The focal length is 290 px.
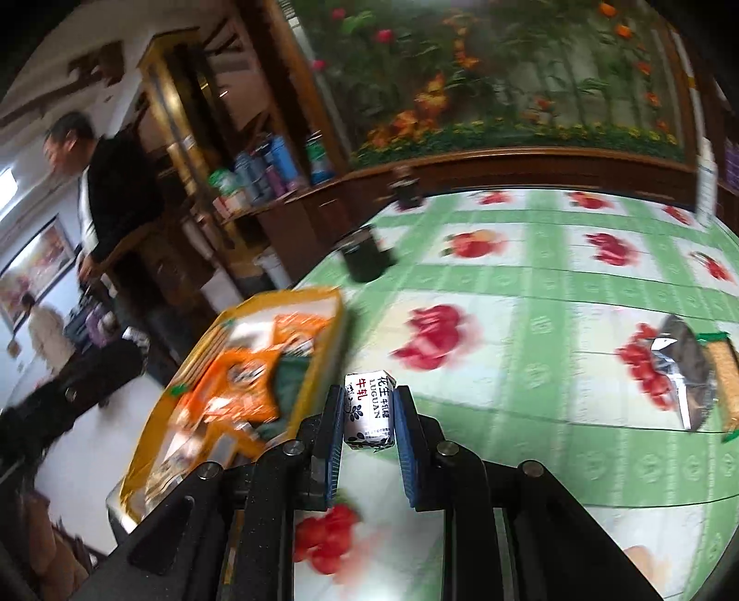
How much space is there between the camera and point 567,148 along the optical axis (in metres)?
0.761

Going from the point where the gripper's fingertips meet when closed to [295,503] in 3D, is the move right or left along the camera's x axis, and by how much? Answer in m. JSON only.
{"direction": "left", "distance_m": 0.021}

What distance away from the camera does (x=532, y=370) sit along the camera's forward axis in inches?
7.80

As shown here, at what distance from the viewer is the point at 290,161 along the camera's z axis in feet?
4.591

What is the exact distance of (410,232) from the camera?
47.2 cm

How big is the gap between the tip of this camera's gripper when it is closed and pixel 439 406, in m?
0.102

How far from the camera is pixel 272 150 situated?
1.420 meters

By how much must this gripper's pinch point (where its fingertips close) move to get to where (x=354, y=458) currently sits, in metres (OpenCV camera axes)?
(-0.009, 0.069, 0.067)

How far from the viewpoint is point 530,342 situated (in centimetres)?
21.9

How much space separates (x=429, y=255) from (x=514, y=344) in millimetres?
205

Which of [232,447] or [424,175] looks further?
[424,175]

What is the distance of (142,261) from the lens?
0.694m

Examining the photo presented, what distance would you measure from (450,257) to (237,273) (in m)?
2.279

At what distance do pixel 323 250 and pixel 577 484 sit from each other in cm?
157.7

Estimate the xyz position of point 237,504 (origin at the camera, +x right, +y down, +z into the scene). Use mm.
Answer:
(-36, 51, 60)

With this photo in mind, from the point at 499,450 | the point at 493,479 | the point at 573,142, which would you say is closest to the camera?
the point at 493,479

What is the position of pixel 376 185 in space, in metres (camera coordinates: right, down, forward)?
(0.055, -0.670, 1.308)

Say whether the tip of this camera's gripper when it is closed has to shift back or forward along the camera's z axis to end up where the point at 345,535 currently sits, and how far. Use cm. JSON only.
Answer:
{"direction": "forward", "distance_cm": 2.0}

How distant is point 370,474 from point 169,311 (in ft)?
3.016

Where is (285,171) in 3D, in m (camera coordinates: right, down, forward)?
(-0.468, -0.869, 1.460)

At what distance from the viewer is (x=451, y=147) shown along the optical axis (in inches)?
41.71

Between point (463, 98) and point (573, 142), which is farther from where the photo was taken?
point (463, 98)

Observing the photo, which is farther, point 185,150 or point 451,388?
point 185,150

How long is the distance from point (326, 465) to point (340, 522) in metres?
0.126

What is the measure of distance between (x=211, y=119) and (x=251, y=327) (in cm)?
220.4

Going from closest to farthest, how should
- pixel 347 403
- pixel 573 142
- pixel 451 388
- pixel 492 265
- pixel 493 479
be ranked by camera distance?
pixel 493 479
pixel 347 403
pixel 451 388
pixel 492 265
pixel 573 142

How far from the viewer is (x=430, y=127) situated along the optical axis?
3.410ft
